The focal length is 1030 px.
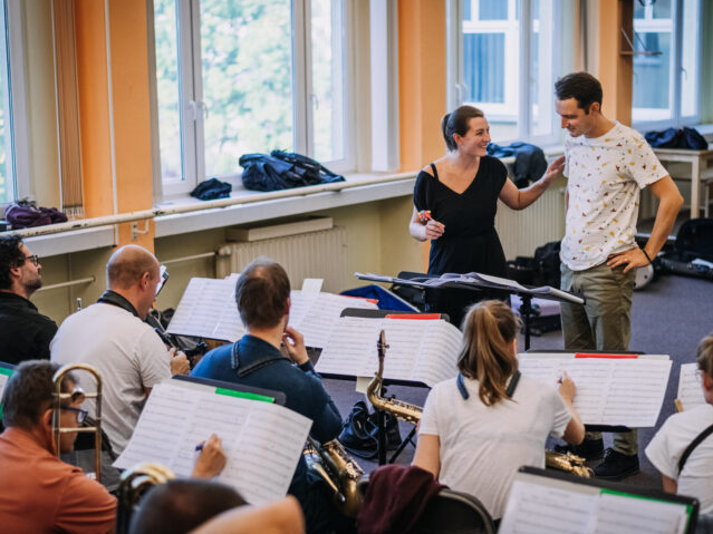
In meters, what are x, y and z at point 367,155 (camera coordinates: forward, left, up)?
(7.29, -0.08, 0.79)

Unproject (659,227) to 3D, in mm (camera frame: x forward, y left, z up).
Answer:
(4067, -1207, 155)

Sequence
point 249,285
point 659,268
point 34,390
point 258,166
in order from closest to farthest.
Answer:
point 34,390 → point 249,285 → point 258,166 → point 659,268

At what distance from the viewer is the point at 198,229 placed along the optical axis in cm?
568

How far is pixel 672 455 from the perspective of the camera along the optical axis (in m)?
2.64

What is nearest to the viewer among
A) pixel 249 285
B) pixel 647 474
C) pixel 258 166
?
pixel 249 285

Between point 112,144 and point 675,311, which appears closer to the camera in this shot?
point 112,144

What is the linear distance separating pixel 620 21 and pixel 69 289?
18.1ft

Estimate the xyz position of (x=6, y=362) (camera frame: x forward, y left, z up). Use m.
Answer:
(3.19, 1.08, -0.29)

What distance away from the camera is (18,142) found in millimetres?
5170

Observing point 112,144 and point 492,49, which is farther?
point 492,49

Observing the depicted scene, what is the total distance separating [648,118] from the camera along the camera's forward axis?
10.6 metres

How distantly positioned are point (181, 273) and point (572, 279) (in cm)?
261

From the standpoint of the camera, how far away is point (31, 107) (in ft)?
17.0

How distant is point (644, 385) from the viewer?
10.2ft

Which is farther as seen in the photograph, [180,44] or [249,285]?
[180,44]

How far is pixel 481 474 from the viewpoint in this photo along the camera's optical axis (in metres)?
2.62

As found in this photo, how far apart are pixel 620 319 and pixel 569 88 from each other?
0.94 m

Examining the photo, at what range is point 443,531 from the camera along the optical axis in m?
2.39

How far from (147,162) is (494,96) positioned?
13.3 ft

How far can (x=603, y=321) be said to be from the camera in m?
4.09

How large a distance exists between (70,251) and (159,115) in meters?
1.19

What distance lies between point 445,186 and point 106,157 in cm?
179
